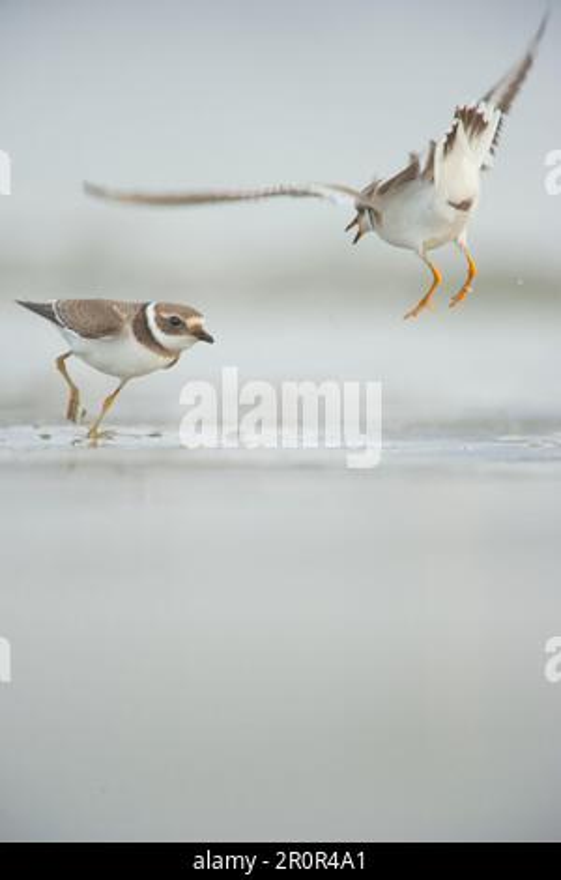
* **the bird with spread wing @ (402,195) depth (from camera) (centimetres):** 143.1
